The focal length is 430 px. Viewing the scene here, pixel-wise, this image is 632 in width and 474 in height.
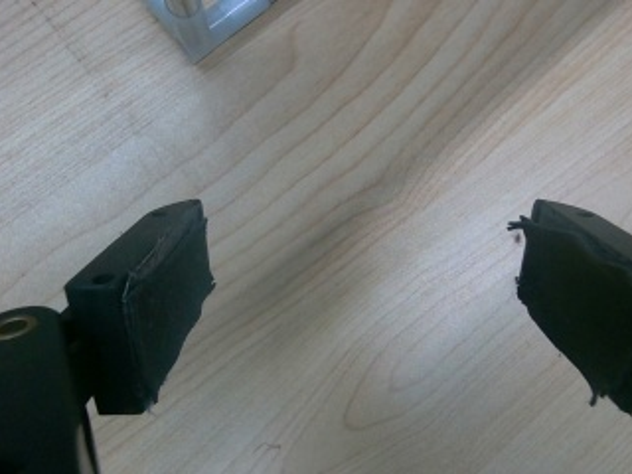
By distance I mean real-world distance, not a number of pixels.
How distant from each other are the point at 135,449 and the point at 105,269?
10.3 cm

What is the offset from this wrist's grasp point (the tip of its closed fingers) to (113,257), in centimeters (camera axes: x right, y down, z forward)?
(-4.7, 0.8, -2.7)

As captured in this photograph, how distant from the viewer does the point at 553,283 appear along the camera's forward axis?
0.09 m

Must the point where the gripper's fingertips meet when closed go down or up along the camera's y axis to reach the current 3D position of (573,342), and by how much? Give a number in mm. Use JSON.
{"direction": "down", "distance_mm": 26}

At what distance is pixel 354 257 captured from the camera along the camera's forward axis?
0.16 metres

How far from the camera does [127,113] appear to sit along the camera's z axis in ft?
0.52

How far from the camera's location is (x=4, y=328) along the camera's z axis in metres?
0.07

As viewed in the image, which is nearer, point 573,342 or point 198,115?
point 573,342

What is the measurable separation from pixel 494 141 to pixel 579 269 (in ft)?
0.32

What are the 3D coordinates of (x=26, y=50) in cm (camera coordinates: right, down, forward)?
(-10.2, -6.6, 15.6)

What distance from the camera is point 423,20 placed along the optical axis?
167 millimetres

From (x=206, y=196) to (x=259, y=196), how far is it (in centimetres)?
1.9

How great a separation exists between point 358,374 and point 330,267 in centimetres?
4.0

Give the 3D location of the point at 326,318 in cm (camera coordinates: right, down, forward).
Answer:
(0.4, 3.0, 15.7)

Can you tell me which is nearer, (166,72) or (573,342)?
(573,342)

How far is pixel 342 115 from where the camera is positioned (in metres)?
0.16

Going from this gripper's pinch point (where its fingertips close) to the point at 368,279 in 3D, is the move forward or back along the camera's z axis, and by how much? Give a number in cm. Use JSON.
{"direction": "forward", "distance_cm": 5.2}

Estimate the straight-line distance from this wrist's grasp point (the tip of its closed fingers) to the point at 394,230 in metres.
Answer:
0.06

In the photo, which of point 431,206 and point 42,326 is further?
point 431,206

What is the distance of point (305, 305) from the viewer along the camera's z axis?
6.17 inches

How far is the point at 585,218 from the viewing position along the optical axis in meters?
0.09

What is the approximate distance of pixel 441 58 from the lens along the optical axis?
167 millimetres

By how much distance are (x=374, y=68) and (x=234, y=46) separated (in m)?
0.05

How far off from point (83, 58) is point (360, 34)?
10.2 centimetres

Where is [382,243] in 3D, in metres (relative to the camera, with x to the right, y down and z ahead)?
(0.025, 0.003, 0.160)
